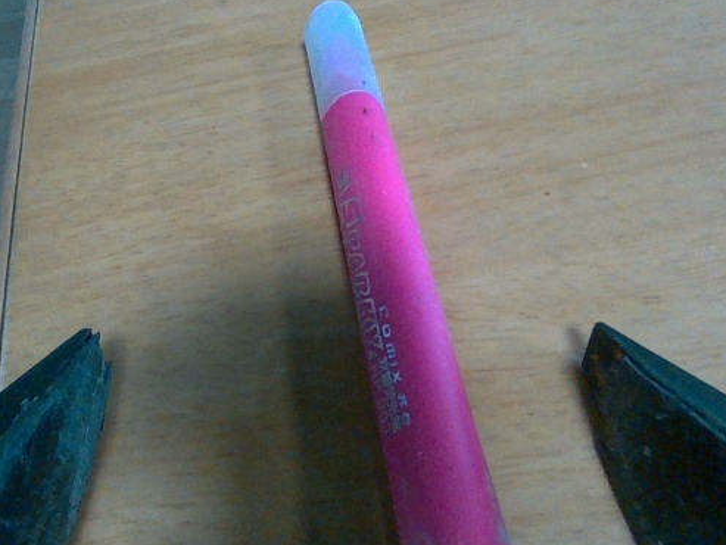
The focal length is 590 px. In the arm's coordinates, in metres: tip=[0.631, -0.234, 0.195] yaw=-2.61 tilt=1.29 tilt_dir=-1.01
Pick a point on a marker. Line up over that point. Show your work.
Marker: at (398, 302)
Going straight down, the gripper lands at: (332, 391)
Offset right in the image: about 0.013 m
Offset up in the image: about 0.008 m
Image right, in the arm's axes = (cos(yaw), sin(yaw)) = (cos(-2.61), sin(-2.61)) = (-0.862, -0.507)
Image up, in the arm's axes = (-sin(yaw), cos(yaw)) = (0.507, -0.862)
Move = offset right * image right + offset up * image up = 0.013 * (-0.862, -0.507) + 0.008 * (0.507, -0.862) = (-0.007, -0.013) m
New position = tip + move = (0.631, -0.234) + (-0.007, -0.013) = (0.624, -0.247) m
Length of the move = sqrt((-0.007)^2 + (-0.013)^2) = 0.015 m
Lined up before the move (within 0.02 m)? 0.015 < 0.02, so yes
